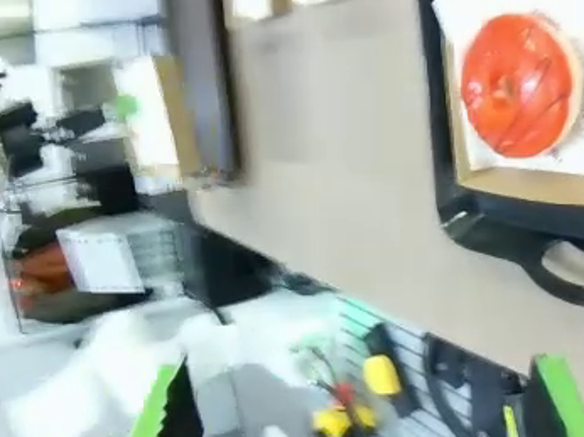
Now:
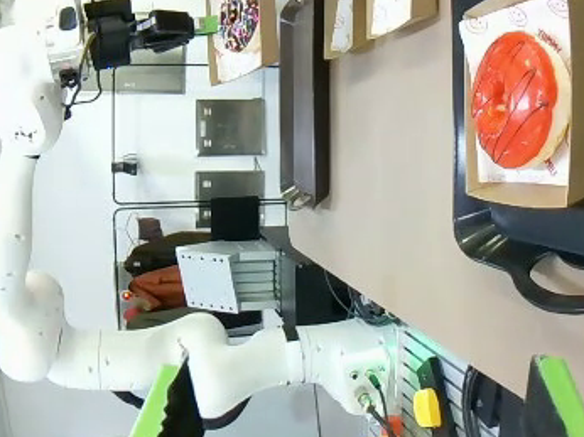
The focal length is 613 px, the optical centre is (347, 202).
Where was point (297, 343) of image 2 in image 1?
[232, 327]
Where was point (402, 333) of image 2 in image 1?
[338, 300]
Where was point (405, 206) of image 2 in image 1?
[355, 185]
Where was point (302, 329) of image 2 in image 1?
[229, 310]
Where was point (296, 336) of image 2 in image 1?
[227, 320]
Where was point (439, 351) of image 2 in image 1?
[391, 320]
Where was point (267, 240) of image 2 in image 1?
[157, 211]
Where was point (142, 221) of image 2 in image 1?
[22, 205]
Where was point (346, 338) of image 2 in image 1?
[278, 313]
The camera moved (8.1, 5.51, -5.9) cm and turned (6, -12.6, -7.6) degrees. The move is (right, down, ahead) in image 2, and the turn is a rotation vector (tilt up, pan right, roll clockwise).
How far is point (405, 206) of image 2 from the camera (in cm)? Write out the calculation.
Match in image 1: (355, 185)
Lens distortion: small
With the camera's turn undone = (355, 185) rotated by (-6, 12.6, 7.6) degrees = (490, 260)
Parallax in x = 490 - 405 = 85 px
Pixels from centre = 490 - 347 = 143 px
Depth = (focal length × move right - pixels from centre × move ahead) / parallax = (613 × 8.1 - 143 × (-5.9)) / 85 = (4965.3 - (-843.7)) / 85 = 5809 / 85 = 68.3 cm
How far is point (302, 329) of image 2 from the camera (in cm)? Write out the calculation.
Match in image 1: (229, 310)
Lens distortion: small
With the camera's turn undone = (229, 310) rotated by (-6, 12.6, 7.6) degrees = (346, 367)
Parallax in x = 346 - 302 = 44 px
Pixels from centre = 346 - 347 = -1 px
Depth = (focal length × move right - pixels from centre × move ahead) / parallax = (613 × 8.1 - (-1) × (-5.9)) / 44 = (4965.3 - 5.9) / 44 = 4959.4 / 44 = 112.7 cm
